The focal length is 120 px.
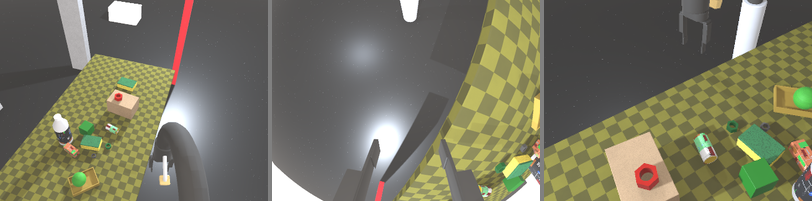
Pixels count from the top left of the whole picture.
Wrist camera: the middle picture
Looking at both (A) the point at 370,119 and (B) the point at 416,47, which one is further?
(A) the point at 370,119

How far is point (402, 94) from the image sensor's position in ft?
2.855

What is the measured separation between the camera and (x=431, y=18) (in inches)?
26.42

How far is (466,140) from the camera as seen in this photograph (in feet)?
0.547

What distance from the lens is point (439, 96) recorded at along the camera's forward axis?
0.865m

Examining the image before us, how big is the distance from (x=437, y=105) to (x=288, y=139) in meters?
2.330

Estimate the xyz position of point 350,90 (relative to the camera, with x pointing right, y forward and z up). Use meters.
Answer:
(-0.446, 0.878, 0.082)

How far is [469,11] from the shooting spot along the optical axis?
62.0cm

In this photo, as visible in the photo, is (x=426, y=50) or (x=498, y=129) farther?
(x=426, y=50)

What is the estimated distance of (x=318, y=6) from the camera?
610 millimetres

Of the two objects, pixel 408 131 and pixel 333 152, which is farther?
pixel 333 152

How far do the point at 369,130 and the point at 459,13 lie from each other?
119.9 cm

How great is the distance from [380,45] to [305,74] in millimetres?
809

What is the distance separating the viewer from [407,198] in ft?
0.805

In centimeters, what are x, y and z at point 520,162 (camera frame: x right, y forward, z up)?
(28.1, 16.3, -15.2)

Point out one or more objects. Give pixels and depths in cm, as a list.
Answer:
- nut (499, 166): 18.5 cm
- block (511, 182): 19.2 cm
- sponge (517, 166): 16.1 cm
- battery (485, 190): 20.0 cm

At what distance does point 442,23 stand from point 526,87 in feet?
2.456

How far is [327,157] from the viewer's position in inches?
47.75
